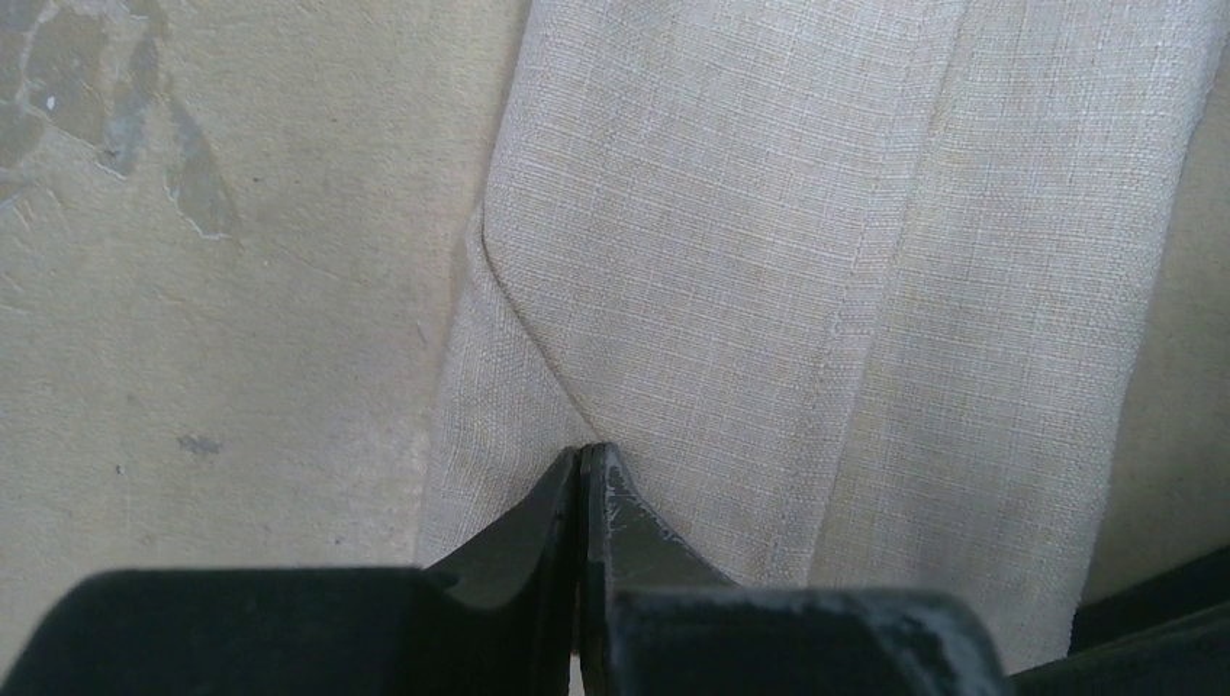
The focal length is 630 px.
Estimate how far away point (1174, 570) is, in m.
0.156
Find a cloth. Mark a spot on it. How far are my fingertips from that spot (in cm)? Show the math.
Where the fingertips would meet: pixel (591, 459), depth ≈ 14.8 cm
Cloth: pixel (817, 228), depth ≈ 14.5 cm
Forward = object depth − fingertip depth = 14.5 − 14.8 = -0.3 cm
Right of the fingertips ≈ 5.3 cm
Down from the fingertips ≈ -5.4 cm
Distance = √(forward² + right² + down²) = √((-0.3)² + 5.3² + (-5.4)²) = 7.6 cm
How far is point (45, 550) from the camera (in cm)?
15.7
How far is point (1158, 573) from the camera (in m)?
0.161
